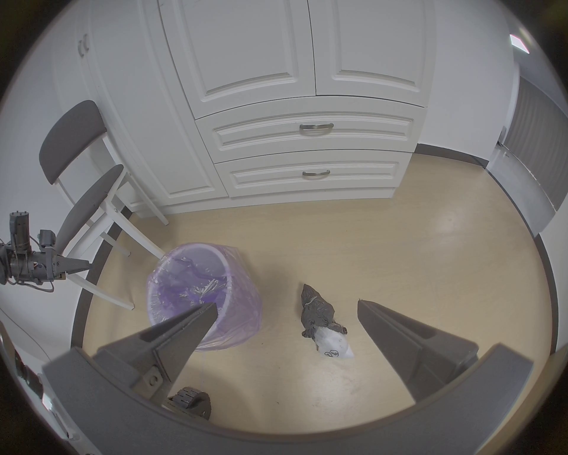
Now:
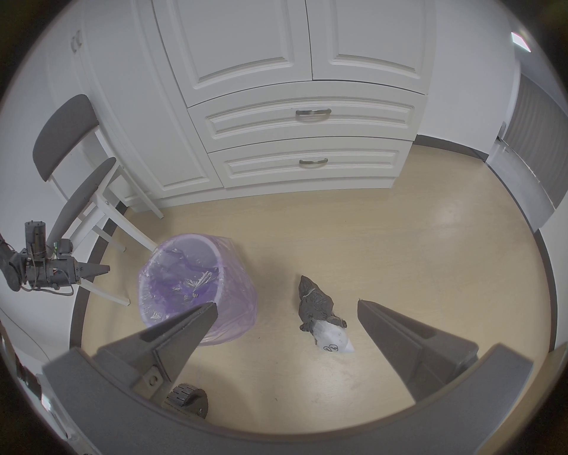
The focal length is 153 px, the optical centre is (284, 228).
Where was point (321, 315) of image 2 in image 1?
[322, 322]
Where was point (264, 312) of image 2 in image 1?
[267, 319]
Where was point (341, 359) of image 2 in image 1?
[341, 364]
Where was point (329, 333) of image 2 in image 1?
[330, 340]
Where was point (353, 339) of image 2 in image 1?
[353, 345]
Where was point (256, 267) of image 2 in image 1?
[260, 275]
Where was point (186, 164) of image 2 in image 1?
[192, 174]
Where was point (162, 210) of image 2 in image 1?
[167, 217]
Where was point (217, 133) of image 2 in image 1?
[223, 145]
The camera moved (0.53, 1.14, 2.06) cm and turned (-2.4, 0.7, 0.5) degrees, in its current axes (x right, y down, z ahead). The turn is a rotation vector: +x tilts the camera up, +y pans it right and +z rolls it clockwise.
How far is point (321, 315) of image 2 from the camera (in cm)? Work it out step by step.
Same point in image 1: (322, 322)
Lens distortion: too large to triangulate
Depth by eye ≈ 31.8 cm
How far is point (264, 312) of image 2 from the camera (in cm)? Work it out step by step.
Same point in image 1: (267, 319)
Lens distortion: too large to triangulate
Depth by eye ≈ 42.9 cm
